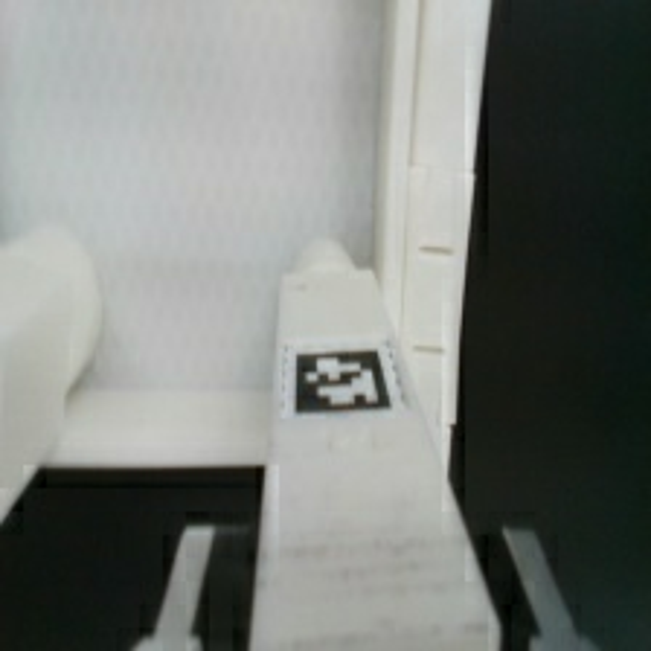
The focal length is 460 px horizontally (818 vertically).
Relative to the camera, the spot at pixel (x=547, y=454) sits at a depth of 20 centimetres.
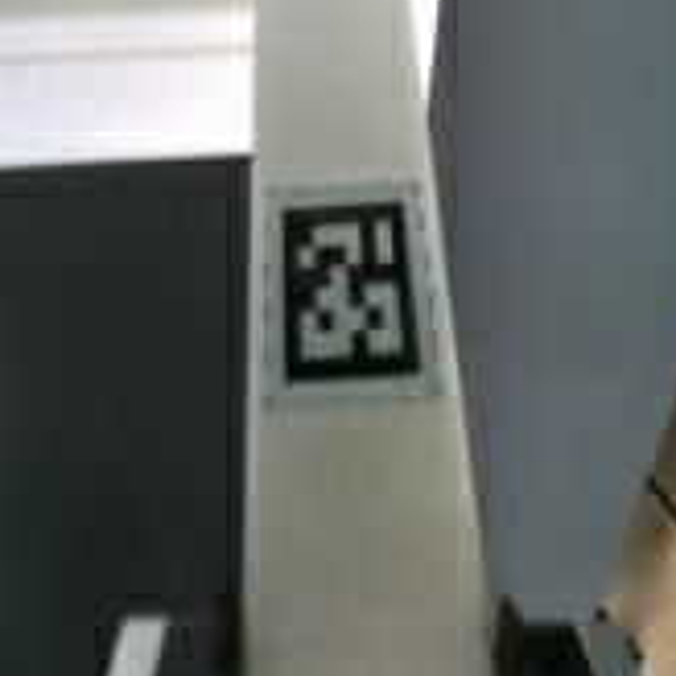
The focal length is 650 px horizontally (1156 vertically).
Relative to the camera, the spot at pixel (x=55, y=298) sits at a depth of 26 centimetres.
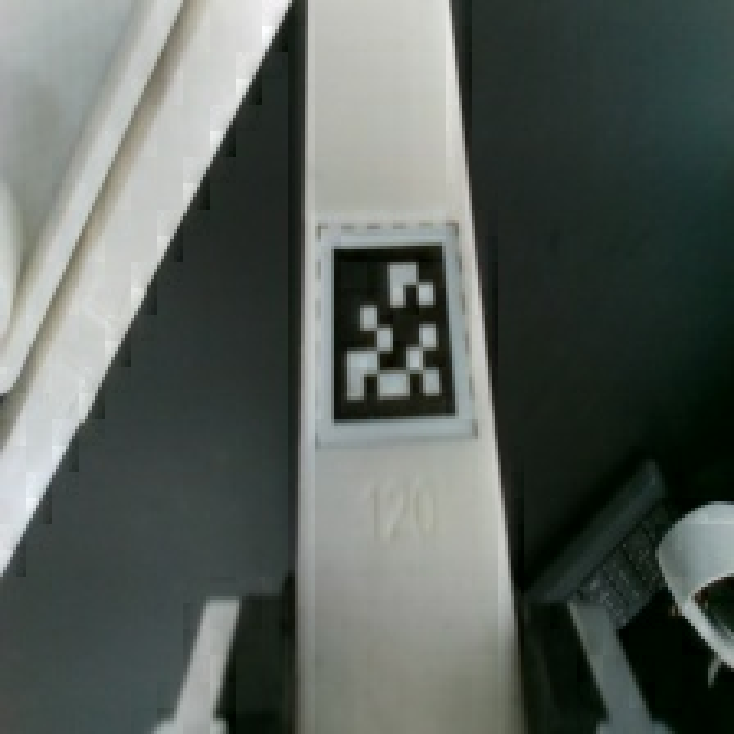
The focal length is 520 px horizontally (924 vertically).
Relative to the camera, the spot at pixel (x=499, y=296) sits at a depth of 31 centimetres.
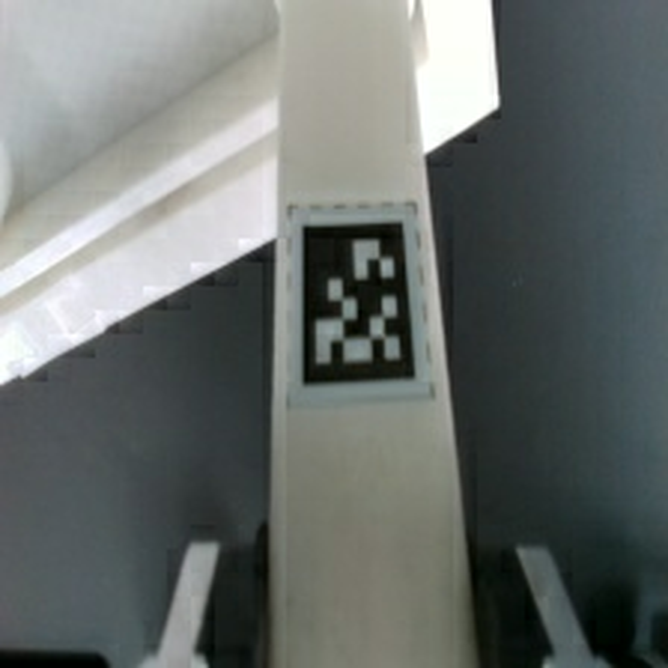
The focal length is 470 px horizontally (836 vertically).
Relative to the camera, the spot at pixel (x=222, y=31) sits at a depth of 18 centimetres.
